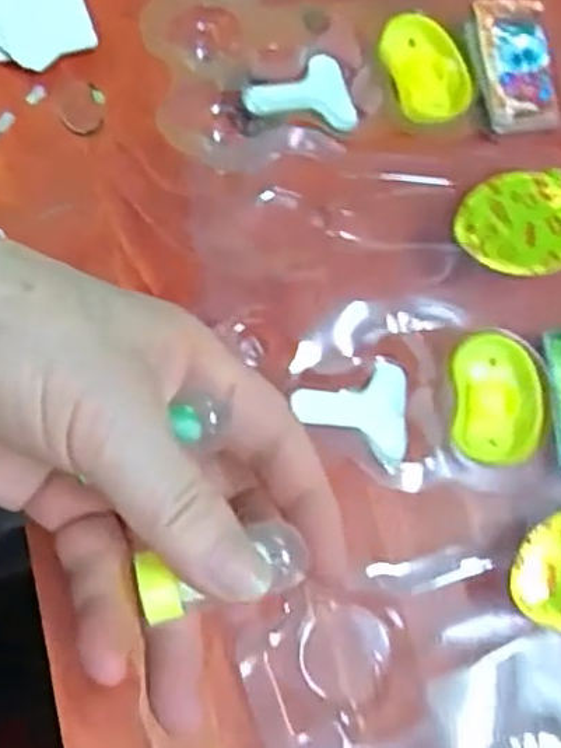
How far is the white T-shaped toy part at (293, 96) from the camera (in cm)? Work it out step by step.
Edge pixels: (241, 98), (352, 99)
Actual size ≈ 4.4 cm
Size in the image = √((352 - 241)² + (99 - 98)²) = 111 px
Focal length ≈ 810 px
Depth = focal length · actual size / size in the image = 810 · 4.4 / 111 = 32.1 cm
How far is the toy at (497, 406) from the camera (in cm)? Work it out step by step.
Edge pixels: (497, 330), (497, 466)
Actual size ≈ 4.9 cm
Size in the image = 466 - 330 = 136 px
Depth = focal length · actual size / size in the image = 810 · 4.9 / 136 = 29.2 cm
